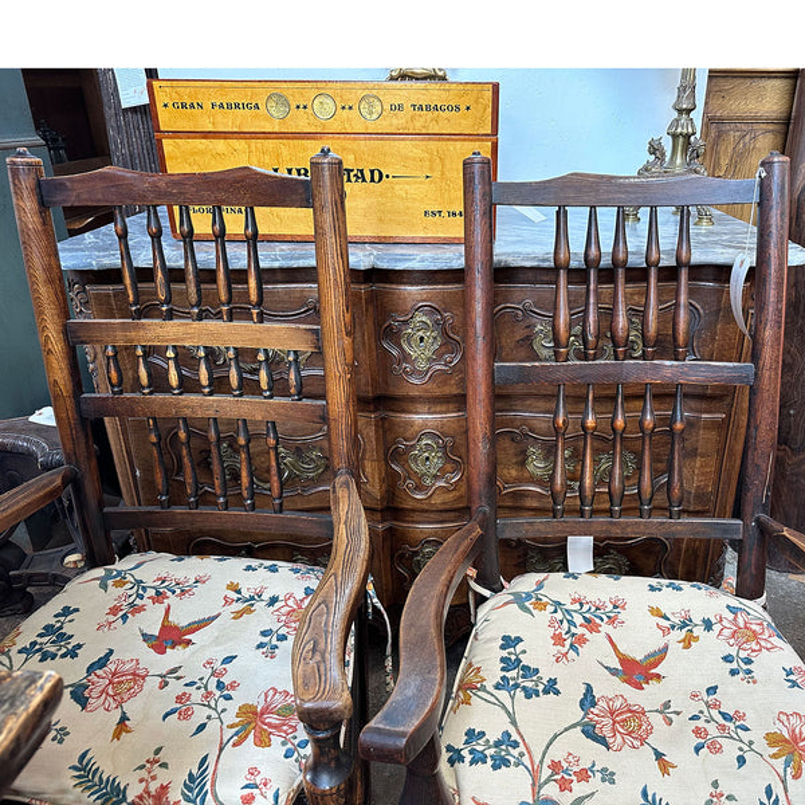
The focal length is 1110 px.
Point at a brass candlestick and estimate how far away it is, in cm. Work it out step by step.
Position in the image: (679, 146)
Opposite edges: (688, 67), (695, 224)
Span in pixels = √((695 − 688)² + (224 − 67)²) = 157 px
Physical span ≈ 30.3 cm
Depth = focal length × physical span ÷ span in pixels = 1110 × 30.3 ÷ 157 = 214.2 cm
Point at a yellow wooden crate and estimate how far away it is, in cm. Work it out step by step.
Position in the image: (356, 128)
Opposite edges: (154, 125), (493, 160)
Span in pixels = √((493 − 154)² + (160 − 125)²) = 341 px
Physical span ≈ 57.7 cm
Depth = focal length × physical span ÷ span in pixels = 1110 × 57.7 ÷ 341 = 187.8 cm
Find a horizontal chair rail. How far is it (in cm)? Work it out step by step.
Position in the image: (176, 188)
Opposite edges: (42, 188), (310, 191)
Span in pixels = √((310 − 42)² + (191 − 188)²) = 268 px
Physical span ≈ 38.7 cm
Depth = focal length × physical span ÷ span in pixels = 1110 × 38.7 ÷ 268 = 160.3 cm
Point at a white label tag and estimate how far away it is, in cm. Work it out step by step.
Position in the image: (738, 290)
Opposite edges: (741, 254), (741, 330)
Span in pixels = 330 − 254 = 76 px
Physical span ≈ 11.3 cm
Depth = focal length × physical span ÷ span in pixels = 1110 × 11.3 ÷ 76 = 165.0 cm
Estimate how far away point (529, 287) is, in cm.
190.3
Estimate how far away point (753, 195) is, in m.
1.537
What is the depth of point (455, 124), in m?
1.867
